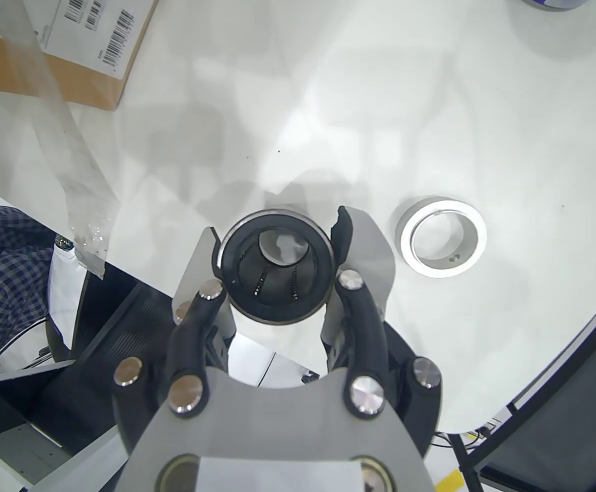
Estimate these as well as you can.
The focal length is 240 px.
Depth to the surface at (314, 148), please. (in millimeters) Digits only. 149
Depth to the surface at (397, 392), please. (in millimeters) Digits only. 74
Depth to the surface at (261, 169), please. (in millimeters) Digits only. 158
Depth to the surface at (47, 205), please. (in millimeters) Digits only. 193
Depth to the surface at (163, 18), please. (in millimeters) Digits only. 135
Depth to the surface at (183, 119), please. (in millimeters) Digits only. 155
